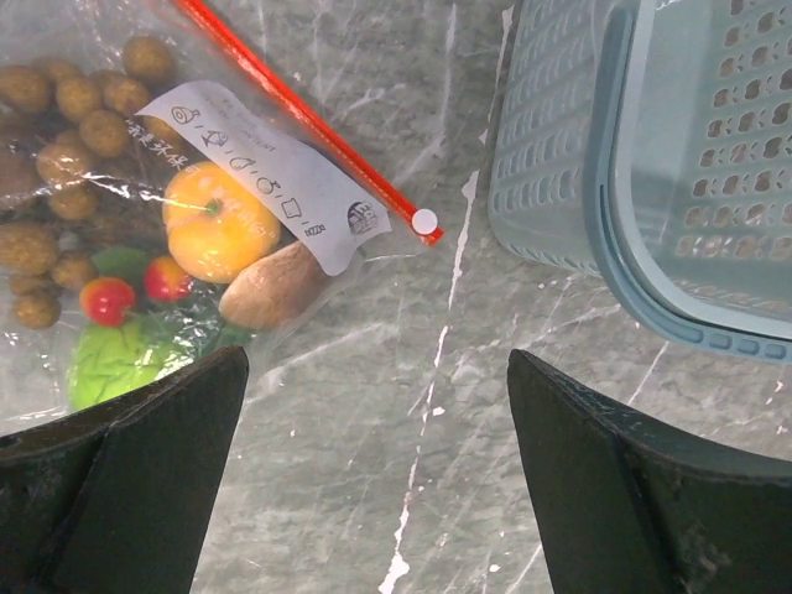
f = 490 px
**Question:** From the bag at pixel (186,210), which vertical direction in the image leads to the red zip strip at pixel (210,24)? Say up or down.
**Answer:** up

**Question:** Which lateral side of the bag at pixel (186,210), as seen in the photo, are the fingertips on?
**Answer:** right

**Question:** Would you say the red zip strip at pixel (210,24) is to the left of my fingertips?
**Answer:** yes

